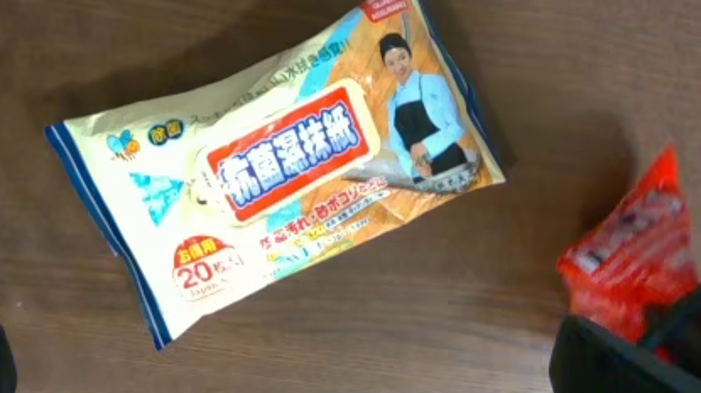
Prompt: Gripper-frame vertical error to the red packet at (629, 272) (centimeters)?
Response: The up/down move of the end effector in its own frame that lines it up with the red packet at (629, 272) is 11.5 centimeters down.

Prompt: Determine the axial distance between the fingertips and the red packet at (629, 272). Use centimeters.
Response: 16.8 centimeters from the fingertips.

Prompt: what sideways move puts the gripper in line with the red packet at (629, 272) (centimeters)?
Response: For the red packet at (629, 272): 18.7 centimeters to the right.

